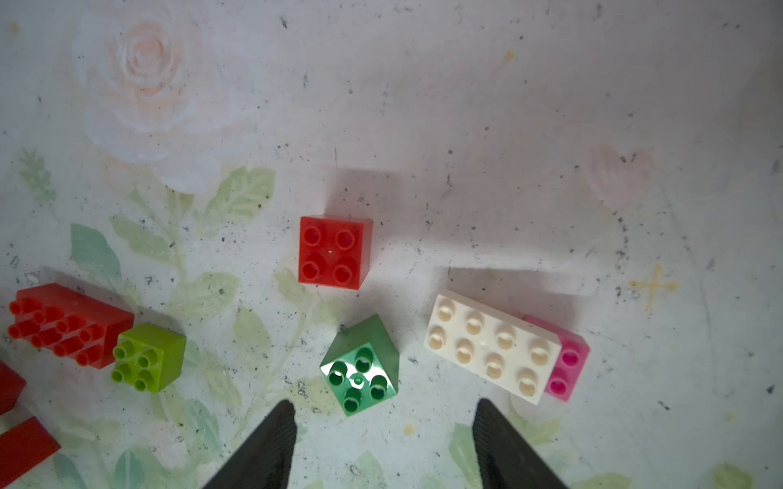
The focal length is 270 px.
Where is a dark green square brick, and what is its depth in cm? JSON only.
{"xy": [359, 368], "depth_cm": 14.5}
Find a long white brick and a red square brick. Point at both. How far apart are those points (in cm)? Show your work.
Long white brick: pixel (491, 344), depth: about 14.5 cm
Red square brick: pixel (334, 252), depth: about 13.8 cm
Offset in the image plane: about 9.4 cm
Depth offset = 14.5 - 13.8 = 0.7 cm
Total distance = sqrt(offset in the image plane^2 + depth offset^2) = sqrt(9.4^2 + 0.7^2) = 9.4 cm
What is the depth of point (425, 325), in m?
0.179
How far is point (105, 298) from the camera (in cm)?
19.8
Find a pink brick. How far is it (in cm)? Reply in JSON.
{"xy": [568, 364], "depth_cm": 14.3}
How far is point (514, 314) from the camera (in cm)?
17.3
